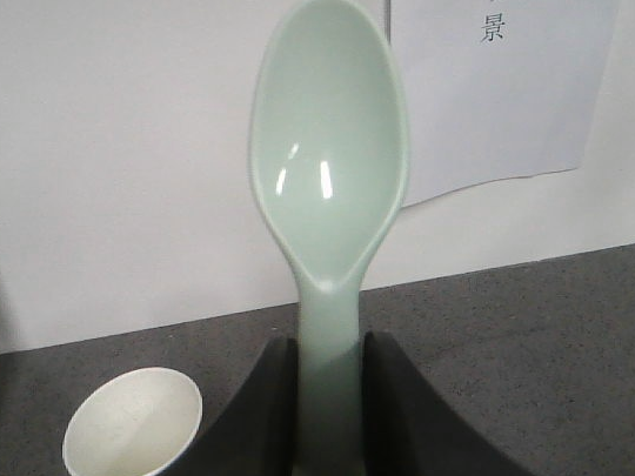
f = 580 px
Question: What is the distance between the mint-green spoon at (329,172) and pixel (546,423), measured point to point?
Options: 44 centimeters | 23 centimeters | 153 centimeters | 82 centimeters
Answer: 44 centimeters

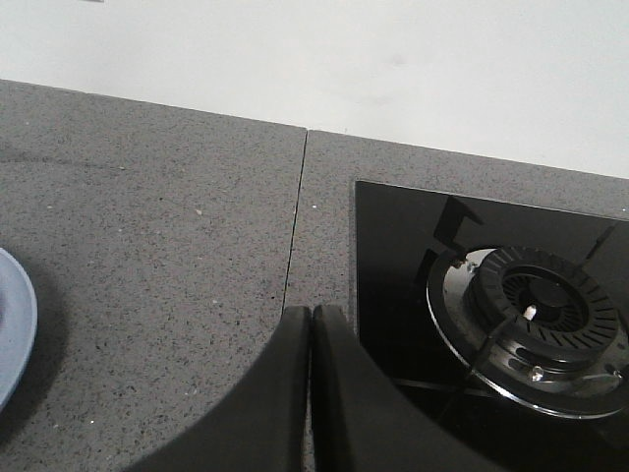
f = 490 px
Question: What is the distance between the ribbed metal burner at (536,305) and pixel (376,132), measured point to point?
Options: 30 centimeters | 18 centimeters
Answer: 30 centimeters

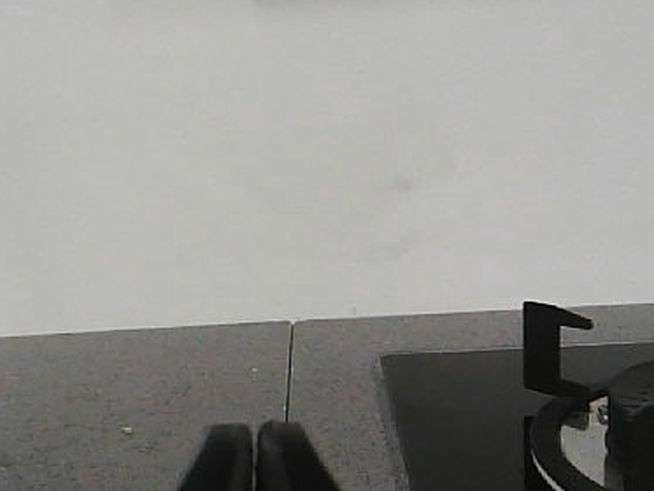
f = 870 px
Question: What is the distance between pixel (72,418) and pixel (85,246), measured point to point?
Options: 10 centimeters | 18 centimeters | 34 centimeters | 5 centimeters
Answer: 18 centimeters

